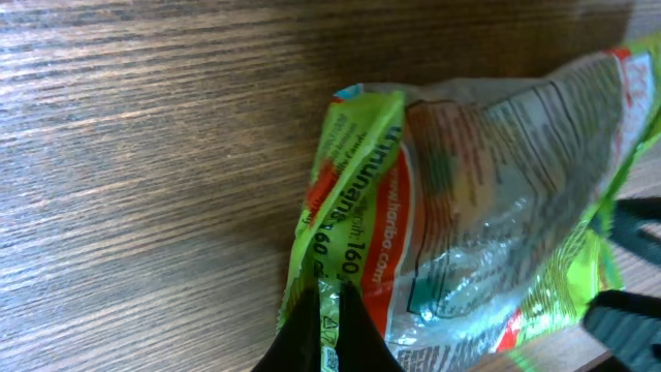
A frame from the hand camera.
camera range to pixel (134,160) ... 75 mm
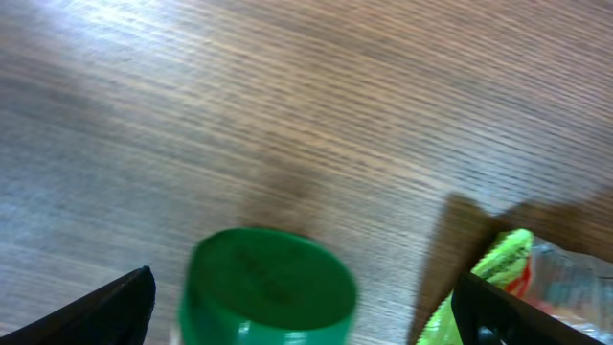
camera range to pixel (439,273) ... 161 mm
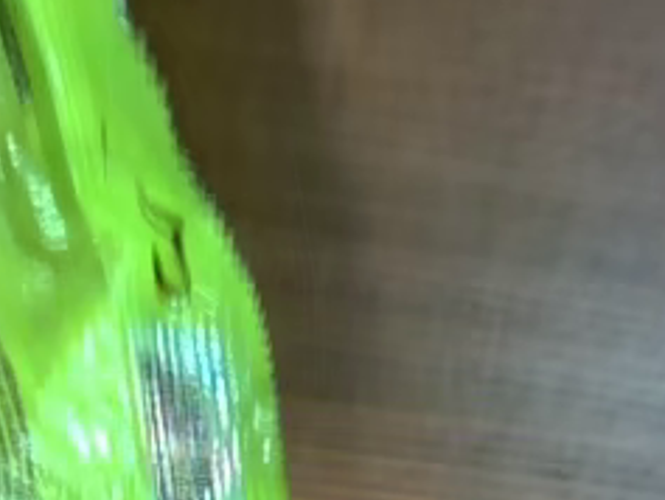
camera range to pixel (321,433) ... 170 mm
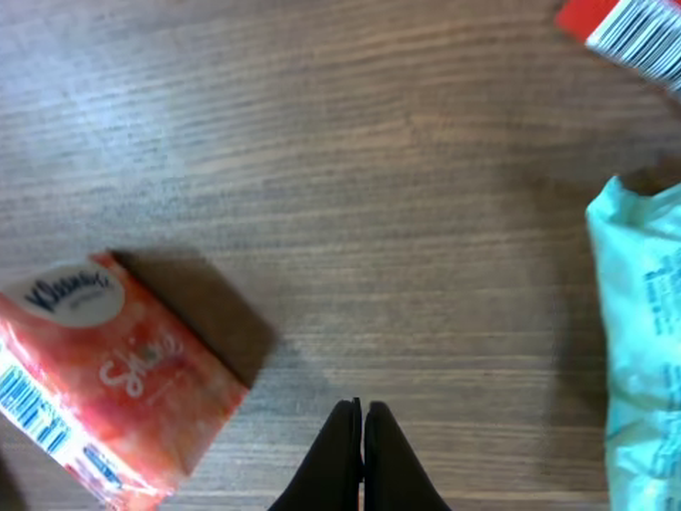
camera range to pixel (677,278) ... 102 mm
